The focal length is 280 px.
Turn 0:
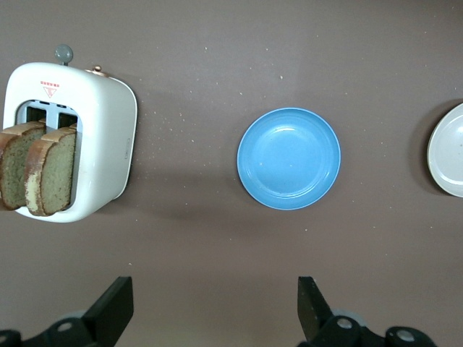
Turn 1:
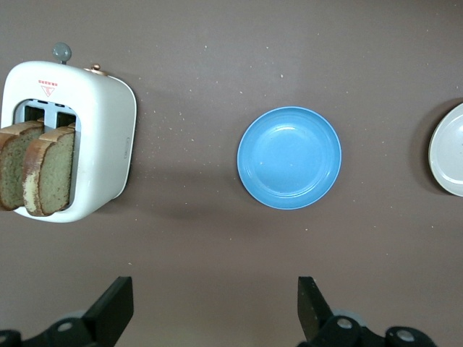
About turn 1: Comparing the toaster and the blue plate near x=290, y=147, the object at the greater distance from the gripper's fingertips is the blue plate.
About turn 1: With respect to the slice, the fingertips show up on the right side of the frame.
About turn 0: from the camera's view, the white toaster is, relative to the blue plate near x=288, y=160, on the left.
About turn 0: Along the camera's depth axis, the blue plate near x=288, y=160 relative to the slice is farther.
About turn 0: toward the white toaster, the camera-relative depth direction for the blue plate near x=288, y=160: closer
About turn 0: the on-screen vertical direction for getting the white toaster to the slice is down
